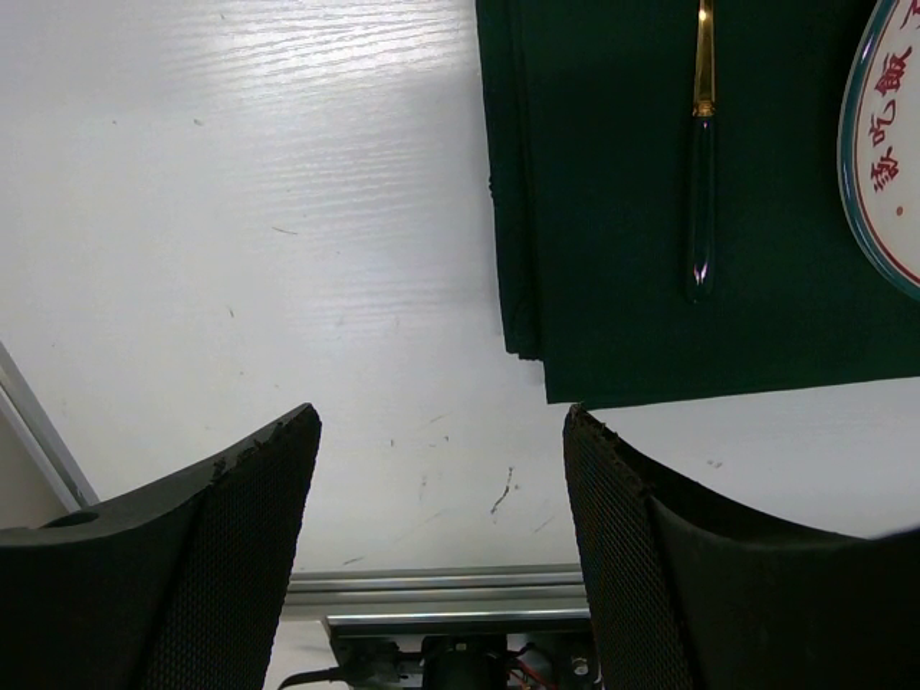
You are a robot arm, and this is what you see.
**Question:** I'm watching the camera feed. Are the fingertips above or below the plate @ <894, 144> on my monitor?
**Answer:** below

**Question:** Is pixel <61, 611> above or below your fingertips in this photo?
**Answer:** below

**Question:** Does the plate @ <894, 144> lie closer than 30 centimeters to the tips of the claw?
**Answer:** yes

